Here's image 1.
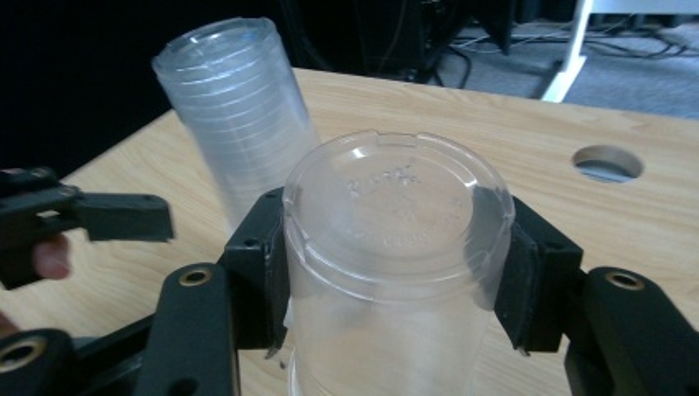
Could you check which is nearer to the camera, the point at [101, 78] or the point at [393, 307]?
the point at [393, 307]
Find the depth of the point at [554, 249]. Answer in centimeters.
7.2 cm
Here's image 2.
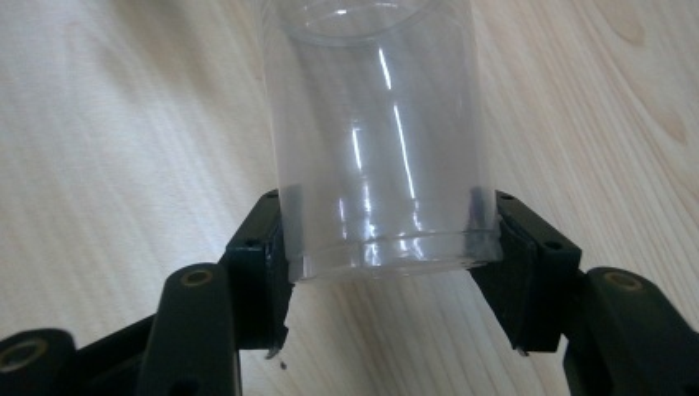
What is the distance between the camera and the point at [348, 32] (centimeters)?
7.4 cm
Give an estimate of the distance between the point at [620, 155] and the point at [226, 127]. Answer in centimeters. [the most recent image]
17.5 cm
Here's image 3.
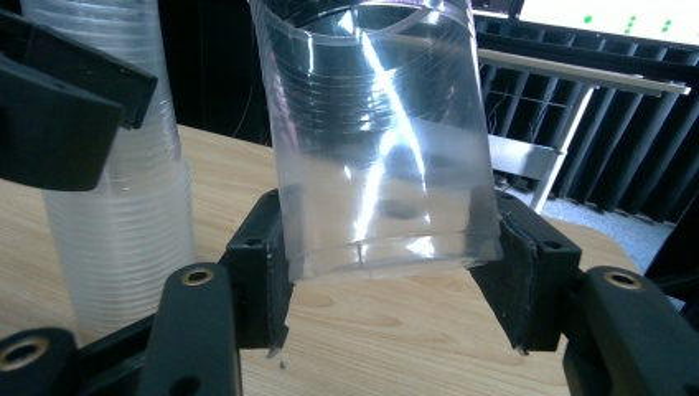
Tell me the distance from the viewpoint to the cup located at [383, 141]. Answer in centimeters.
7.3 cm
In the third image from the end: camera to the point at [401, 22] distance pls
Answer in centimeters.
146.6 cm
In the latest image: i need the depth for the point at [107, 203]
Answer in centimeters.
17.0 cm
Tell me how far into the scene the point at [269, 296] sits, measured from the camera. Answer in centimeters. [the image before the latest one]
7.3 cm
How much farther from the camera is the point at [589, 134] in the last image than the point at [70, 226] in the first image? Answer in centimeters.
172.9 cm
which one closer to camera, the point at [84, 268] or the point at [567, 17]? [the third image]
the point at [84, 268]
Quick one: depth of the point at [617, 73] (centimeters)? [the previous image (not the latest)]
16.4 cm
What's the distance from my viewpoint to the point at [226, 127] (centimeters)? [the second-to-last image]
14.2 cm
